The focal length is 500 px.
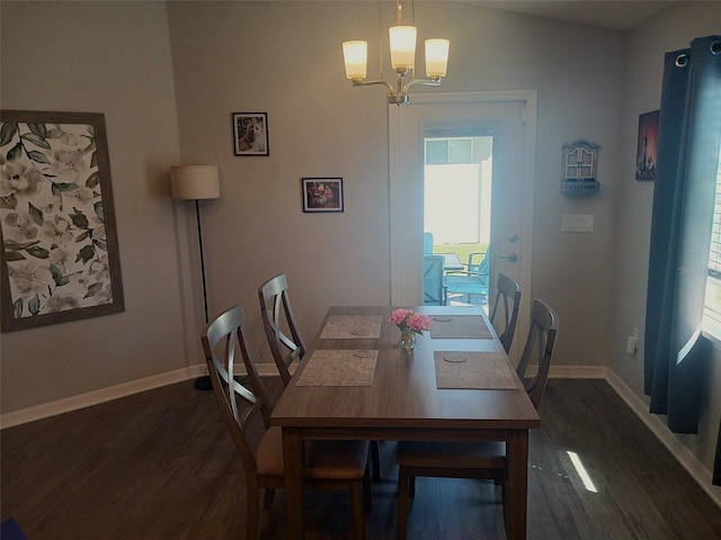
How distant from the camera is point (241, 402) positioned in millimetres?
3027

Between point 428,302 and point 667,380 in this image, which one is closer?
point 667,380

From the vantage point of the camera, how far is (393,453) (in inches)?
108

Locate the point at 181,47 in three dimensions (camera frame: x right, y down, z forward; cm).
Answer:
(-127, -158, 354)

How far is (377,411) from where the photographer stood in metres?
1.69

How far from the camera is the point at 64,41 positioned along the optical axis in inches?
124

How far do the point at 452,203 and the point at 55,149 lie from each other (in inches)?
105

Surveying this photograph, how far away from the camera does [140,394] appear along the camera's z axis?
363 centimetres

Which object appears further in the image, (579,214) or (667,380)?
(579,214)

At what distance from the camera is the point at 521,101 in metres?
3.46

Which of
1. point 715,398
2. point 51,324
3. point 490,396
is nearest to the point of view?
point 490,396

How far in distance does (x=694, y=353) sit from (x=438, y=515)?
4.72ft

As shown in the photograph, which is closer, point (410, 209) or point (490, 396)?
point (490, 396)

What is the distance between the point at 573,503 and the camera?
2.31 meters

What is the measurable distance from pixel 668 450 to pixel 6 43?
4.44 meters

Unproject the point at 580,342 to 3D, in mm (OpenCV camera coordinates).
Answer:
(1627, 537, 3693)

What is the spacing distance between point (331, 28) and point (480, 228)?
69.2 inches

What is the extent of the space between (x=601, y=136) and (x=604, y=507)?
2.37 metres

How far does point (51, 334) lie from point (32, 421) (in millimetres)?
565

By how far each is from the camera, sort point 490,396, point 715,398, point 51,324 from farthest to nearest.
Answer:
point 51,324
point 715,398
point 490,396

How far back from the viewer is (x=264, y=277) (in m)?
3.82

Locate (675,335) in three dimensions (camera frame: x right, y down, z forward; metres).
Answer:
(1.52, 0.32, 2.41)

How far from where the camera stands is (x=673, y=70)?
2416mm
